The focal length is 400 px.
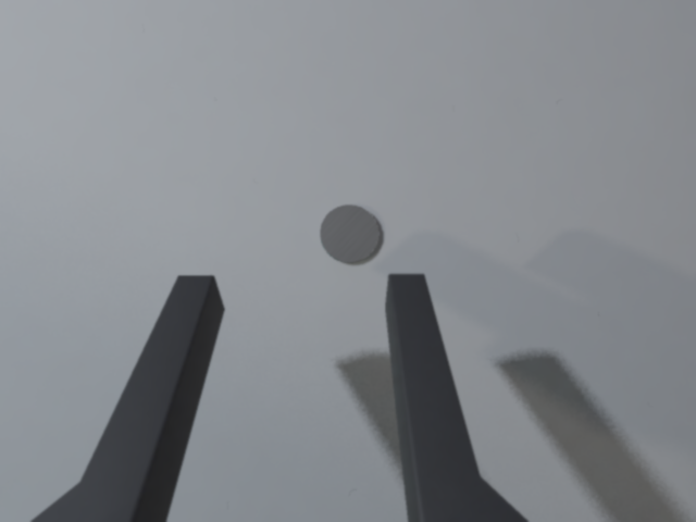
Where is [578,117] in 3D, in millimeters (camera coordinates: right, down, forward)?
(92, -57, 160)

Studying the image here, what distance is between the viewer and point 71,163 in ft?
0.496

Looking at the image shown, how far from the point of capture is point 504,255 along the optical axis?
5.99 inches

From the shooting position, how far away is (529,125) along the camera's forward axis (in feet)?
0.522

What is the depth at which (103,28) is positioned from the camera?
0.519ft

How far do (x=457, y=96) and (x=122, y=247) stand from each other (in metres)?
0.141

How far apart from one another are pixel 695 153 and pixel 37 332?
0.259 meters

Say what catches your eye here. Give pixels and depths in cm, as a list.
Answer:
- coin (349, 234): 14.9 cm

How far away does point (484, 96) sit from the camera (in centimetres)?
16.0

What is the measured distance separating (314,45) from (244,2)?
0.111 feet

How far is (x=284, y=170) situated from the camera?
15.3 cm

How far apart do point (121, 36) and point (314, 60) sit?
0.077m

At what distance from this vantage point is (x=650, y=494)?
0.469 ft

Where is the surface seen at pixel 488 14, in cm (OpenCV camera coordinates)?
(5.8, -10.1, 16.5)

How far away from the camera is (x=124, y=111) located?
0.154 meters
